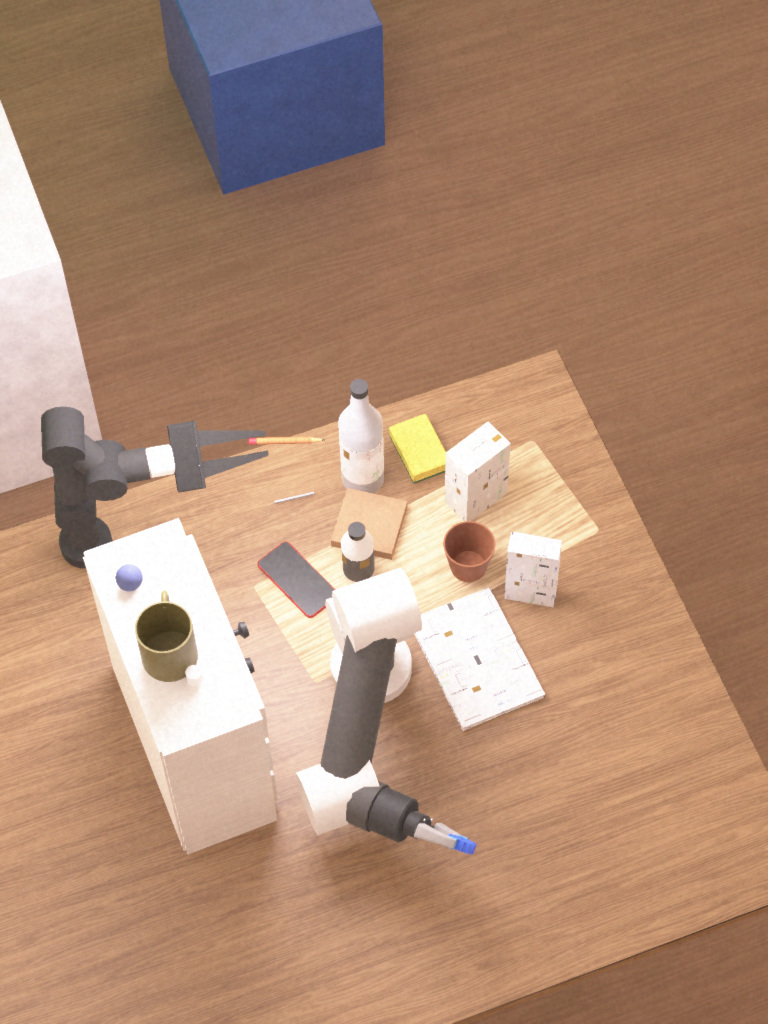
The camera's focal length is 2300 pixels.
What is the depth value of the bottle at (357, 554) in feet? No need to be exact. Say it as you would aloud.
Thirteen feet
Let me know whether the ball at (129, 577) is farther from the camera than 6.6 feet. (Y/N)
Y
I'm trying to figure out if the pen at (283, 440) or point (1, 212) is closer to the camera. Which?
The pen at (283, 440)
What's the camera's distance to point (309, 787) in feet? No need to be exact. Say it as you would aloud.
Twelve feet
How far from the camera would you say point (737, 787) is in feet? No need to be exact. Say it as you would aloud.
Twelve feet
